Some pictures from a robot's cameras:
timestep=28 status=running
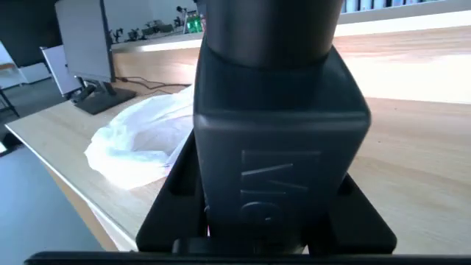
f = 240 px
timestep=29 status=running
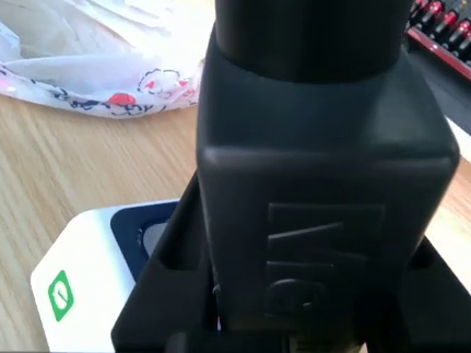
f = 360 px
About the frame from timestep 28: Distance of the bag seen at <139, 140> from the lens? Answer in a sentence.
The picture puts the bag seen at <139, 140> at a depth of 56.0 cm.
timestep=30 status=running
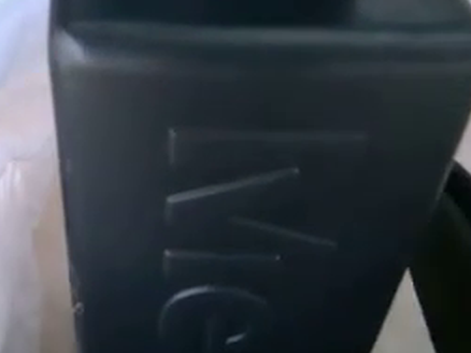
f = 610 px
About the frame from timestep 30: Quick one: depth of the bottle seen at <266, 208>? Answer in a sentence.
In camera coordinates, the bottle seen at <266, 208> has a depth of 5.8 cm.
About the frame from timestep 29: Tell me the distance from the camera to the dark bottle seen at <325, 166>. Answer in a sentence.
In camera coordinates, the dark bottle seen at <325, 166> has a depth of 4.8 cm.
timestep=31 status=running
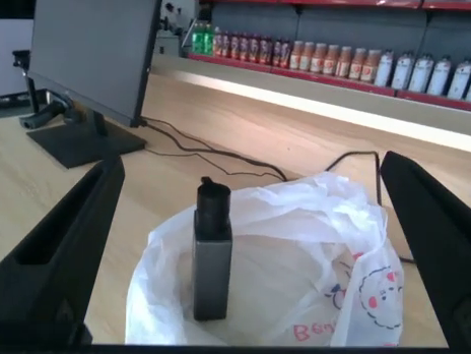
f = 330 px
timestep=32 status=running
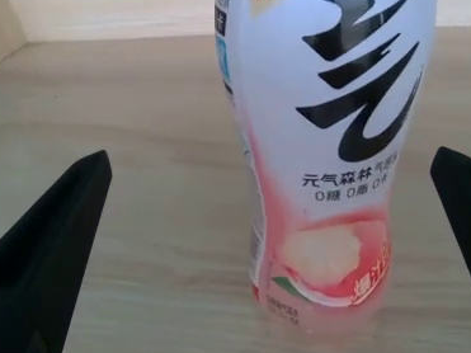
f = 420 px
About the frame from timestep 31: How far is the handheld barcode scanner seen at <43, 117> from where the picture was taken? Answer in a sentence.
The handheld barcode scanner seen at <43, 117> appears at a camera distance of 77.6 cm.
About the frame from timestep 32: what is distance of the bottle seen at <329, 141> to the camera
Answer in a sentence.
Along the camera's viewing axis, the bottle seen at <329, 141> is 10.6 cm out.
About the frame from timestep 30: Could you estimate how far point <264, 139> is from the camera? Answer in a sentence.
The range from the camera to point <264, 139> is 5.2 cm.
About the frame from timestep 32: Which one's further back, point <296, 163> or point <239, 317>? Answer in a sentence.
Of point <296, 163> and point <239, 317>, the camera is farther from point <239, 317>.
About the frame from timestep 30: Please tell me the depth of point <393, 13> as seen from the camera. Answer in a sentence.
Point <393, 13> appears at a camera distance of 5.2 cm.
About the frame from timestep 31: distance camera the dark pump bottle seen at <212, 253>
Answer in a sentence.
The distance from the camera to the dark pump bottle seen at <212, 253> is 29.4 cm.
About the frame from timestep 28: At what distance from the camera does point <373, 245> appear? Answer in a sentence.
The picture puts point <373, 245> at a depth of 6.6 cm.
